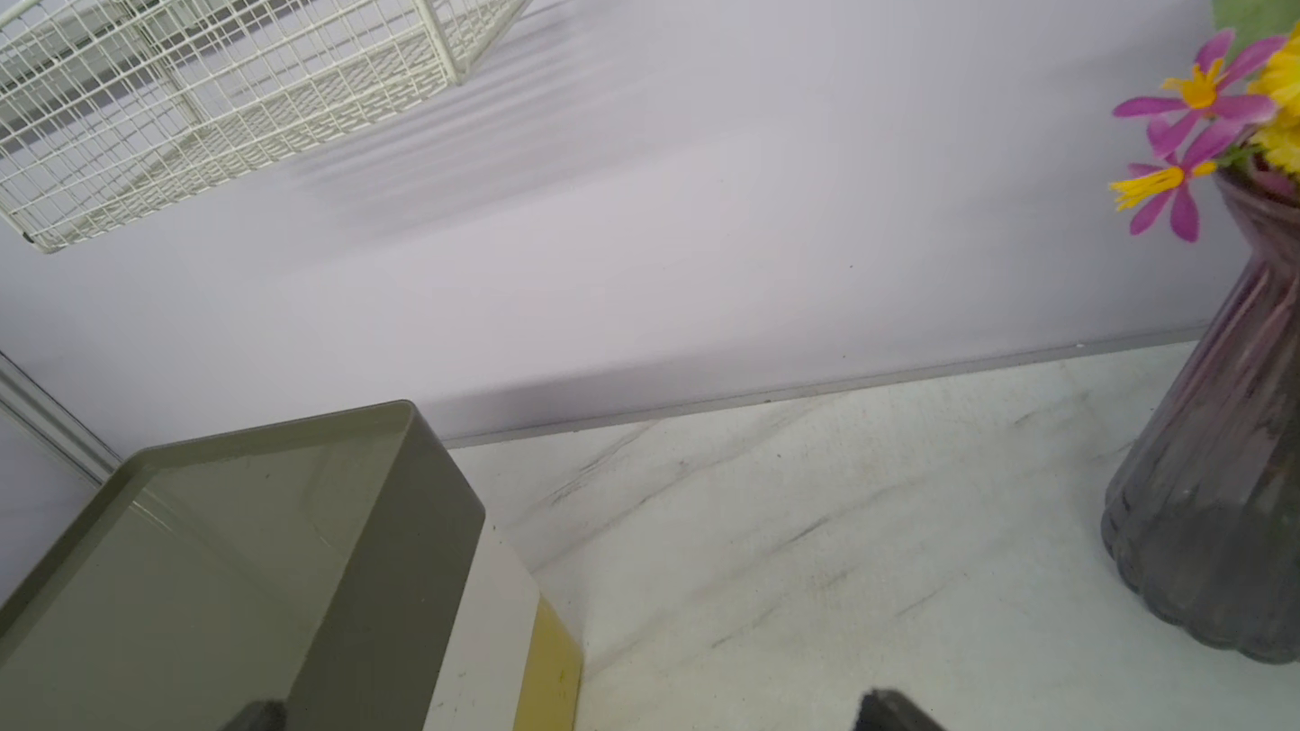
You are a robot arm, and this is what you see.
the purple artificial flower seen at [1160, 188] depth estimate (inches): 7.4
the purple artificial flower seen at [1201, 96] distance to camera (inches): 7.1
